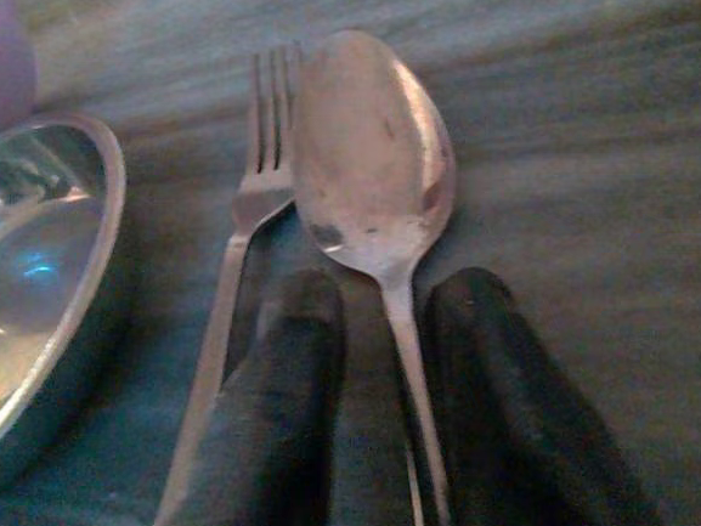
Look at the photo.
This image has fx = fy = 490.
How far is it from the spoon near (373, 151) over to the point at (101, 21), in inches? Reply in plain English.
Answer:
Best guess: 8.1 inches.
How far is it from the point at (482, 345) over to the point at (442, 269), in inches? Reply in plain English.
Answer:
Best guess: 1.1 inches.
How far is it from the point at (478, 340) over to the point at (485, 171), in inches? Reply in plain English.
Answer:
Best guess: 1.9 inches.
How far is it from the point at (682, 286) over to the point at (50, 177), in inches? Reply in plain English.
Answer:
Best guess: 7.1 inches.
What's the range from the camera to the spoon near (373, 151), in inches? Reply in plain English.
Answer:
Looks like 4.8 inches.
